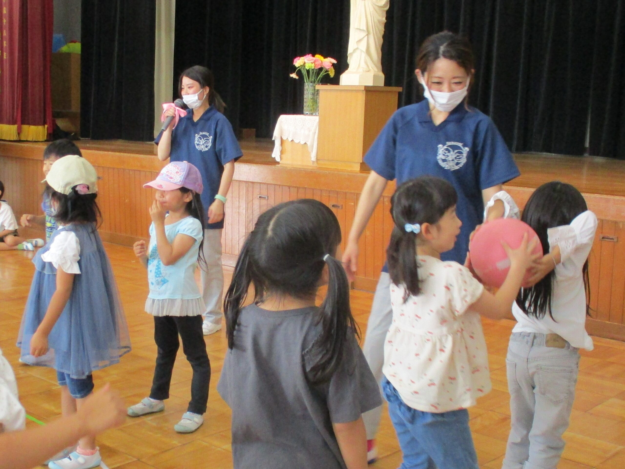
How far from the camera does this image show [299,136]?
17.0 ft

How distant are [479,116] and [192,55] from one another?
8.04 m

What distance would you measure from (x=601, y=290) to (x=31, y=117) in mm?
6283

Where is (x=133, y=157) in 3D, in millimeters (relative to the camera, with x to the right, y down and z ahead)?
(-1478, -640, 5859)

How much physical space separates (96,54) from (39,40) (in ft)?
3.37

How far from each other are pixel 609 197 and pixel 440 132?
191 cm

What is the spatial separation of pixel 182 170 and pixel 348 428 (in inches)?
54.2

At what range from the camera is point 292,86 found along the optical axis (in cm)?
1049

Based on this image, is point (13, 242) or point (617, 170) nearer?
point (13, 242)

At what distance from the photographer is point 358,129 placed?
15.4ft

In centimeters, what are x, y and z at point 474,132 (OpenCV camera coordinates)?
(46, -29, 203)

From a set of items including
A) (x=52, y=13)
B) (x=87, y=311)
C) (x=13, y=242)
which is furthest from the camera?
(x=52, y=13)

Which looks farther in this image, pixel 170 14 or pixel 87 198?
pixel 170 14

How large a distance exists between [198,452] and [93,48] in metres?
7.39

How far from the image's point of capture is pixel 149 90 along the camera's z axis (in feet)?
28.7

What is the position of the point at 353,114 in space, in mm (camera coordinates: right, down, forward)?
(272, -800, 4719)

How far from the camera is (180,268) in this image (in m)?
2.42

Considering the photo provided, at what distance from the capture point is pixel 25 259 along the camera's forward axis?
5453 millimetres

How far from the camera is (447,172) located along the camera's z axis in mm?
2021

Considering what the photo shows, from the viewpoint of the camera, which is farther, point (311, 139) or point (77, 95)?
point (77, 95)

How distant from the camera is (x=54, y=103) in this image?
8.99 meters

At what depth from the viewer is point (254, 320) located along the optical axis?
126 cm

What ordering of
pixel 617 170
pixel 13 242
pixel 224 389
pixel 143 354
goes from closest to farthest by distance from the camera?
pixel 224 389 → pixel 143 354 → pixel 13 242 → pixel 617 170
